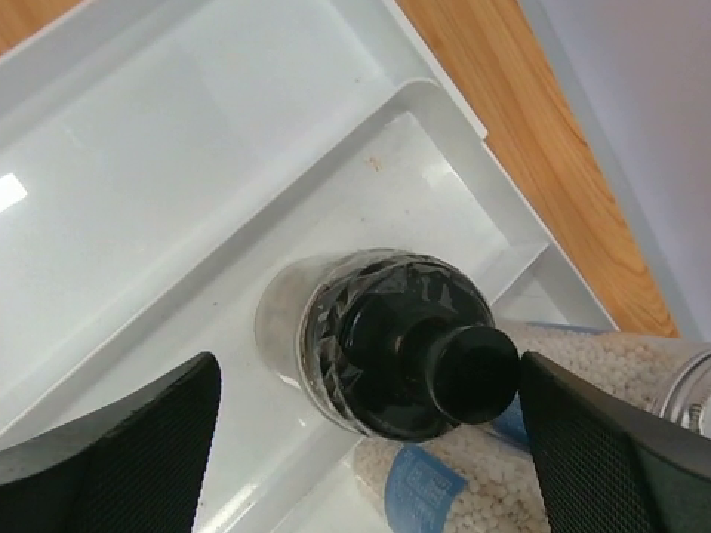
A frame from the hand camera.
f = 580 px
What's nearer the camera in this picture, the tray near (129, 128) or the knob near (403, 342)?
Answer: The knob, by the look of it.
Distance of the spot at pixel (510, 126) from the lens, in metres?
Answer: That's 0.311 metres.
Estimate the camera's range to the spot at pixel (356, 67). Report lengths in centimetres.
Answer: That's 27.9 centimetres.
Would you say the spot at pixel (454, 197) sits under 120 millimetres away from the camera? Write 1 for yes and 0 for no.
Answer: 0
